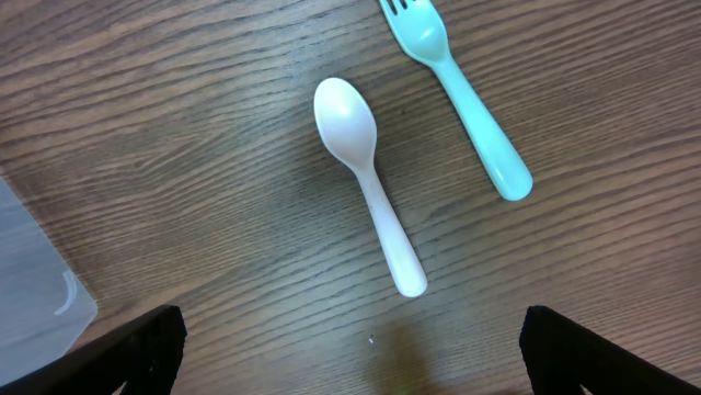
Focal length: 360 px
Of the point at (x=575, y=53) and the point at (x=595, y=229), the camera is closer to the point at (x=575, y=53).
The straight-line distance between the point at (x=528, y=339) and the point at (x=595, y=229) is 20.0 cm.
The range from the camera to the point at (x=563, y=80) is 21.1 cm.
